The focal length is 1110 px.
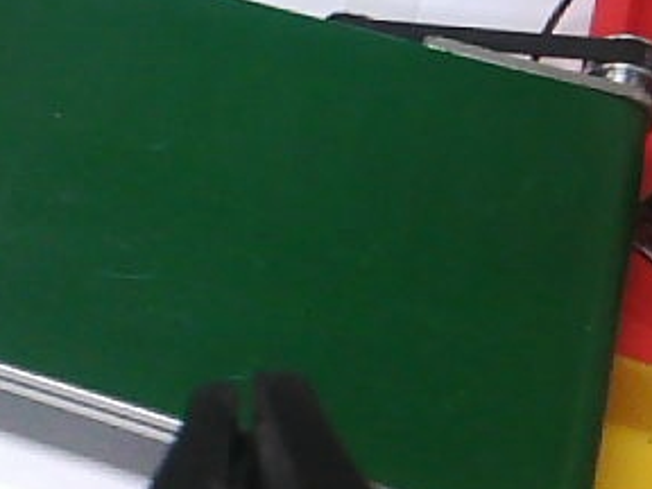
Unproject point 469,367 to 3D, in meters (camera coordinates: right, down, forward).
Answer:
(0.040, 0.035, 0.325)

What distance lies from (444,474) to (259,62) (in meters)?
0.144

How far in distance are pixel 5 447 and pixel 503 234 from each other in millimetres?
178

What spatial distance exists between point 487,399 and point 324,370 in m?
0.046

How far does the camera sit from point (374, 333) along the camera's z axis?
1.072 feet

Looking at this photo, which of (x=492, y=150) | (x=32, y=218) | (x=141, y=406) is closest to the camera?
(x=141, y=406)

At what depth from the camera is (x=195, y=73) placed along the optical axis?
361mm

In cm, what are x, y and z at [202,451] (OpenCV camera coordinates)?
(-1.1, 1.8, 9.6)

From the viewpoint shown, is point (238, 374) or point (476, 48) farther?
point (476, 48)

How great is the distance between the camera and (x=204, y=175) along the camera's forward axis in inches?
13.58

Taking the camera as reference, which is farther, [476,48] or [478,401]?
[476,48]

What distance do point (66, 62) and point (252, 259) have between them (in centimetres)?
9.3

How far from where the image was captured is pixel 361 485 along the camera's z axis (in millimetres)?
91

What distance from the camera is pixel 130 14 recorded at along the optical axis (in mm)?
368

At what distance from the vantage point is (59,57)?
1.179ft

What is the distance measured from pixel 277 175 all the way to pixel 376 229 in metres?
0.035

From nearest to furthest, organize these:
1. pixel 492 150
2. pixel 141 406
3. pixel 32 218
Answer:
pixel 141 406, pixel 32 218, pixel 492 150

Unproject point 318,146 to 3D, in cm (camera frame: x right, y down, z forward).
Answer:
(-0.2, -3.1, 35.3)

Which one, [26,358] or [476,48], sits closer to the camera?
[26,358]

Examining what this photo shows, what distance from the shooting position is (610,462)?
386 mm

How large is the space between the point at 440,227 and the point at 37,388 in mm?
129

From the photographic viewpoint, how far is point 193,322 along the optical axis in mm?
323

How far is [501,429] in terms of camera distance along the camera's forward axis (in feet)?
1.041
